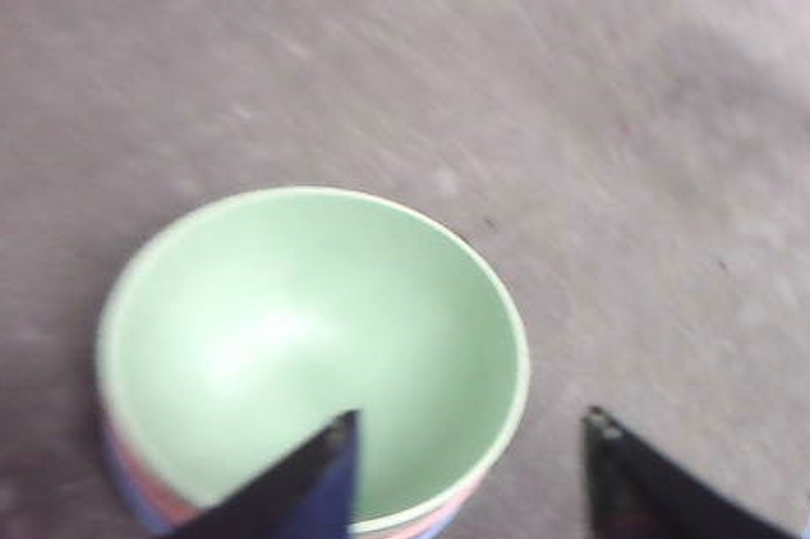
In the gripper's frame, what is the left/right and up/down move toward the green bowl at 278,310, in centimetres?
9.0 left; 7.0 down
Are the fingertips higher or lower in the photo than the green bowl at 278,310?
lower
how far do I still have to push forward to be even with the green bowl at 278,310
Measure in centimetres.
21.9
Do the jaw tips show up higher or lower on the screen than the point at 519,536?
higher
